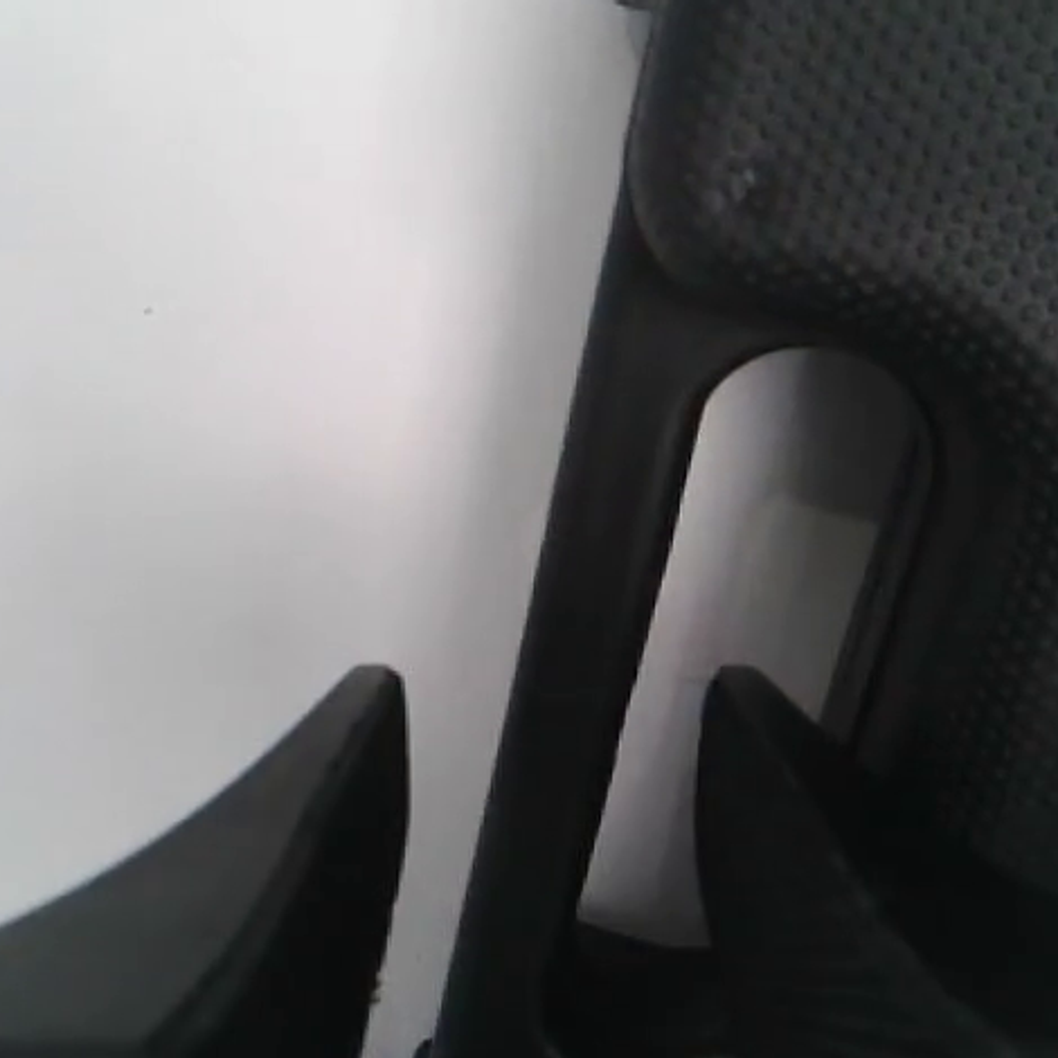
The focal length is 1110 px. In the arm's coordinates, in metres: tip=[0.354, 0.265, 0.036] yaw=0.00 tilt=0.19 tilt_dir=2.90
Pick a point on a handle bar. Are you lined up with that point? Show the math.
Handle bar: pixel (586, 566)
Where the gripper would land: (568, 748)
Offset right in the picture ≈ 0.001 m
Offset up in the picture ≈ 0.023 m
Picture right, in the arm's axes = (cos(yaw), sin(yaw)) = (cos(0.00), sin(0.00)) = (1.000, 0.000)
Picture up, in the arm's axes = (-sin(yaw), cos(yaw)) = (0.000, 1.000)
Move = offset right * picture right + offset up * picture up = 0.001 * (1.000, 0.000) + 0.023 * (0.000, 1.000) = (0.001, 0.023) m
New position = tip + move = (0.354, 0.265) + (0.001, 0.023) = (0.355, 0.288) m
Distance to move = sqrt(0.001^2 + 0.023^2) = 0.023 m
Lined up (within 0.02 m)? 0.023 >= 0.02, so no
